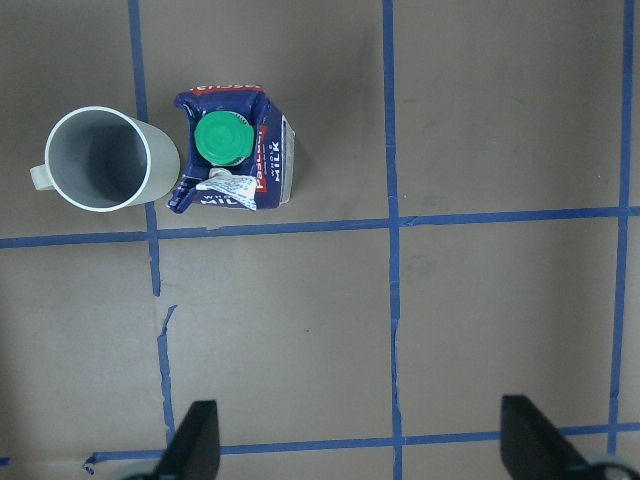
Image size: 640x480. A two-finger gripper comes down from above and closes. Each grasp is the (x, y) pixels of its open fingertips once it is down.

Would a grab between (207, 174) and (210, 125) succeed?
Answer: No

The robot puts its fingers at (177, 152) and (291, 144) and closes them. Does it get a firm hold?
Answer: Yes

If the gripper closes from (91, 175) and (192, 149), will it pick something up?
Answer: No

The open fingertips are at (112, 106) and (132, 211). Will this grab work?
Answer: Yes

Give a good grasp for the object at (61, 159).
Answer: [[113, 212], [114, 106]]

